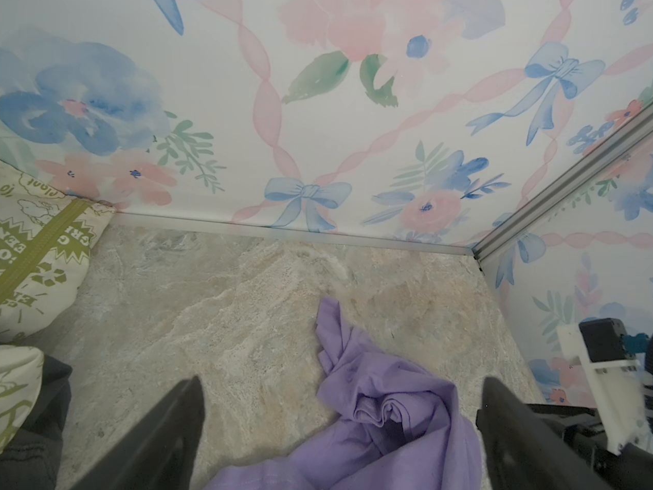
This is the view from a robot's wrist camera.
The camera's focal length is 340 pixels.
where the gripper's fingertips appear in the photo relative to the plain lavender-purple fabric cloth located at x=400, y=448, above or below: above
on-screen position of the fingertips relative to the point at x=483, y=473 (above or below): above
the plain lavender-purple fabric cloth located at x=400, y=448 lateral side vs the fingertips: right
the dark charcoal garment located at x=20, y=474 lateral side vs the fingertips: left
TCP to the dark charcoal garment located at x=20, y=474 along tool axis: 0.08 m
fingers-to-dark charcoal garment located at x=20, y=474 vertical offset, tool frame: 0.18 m down
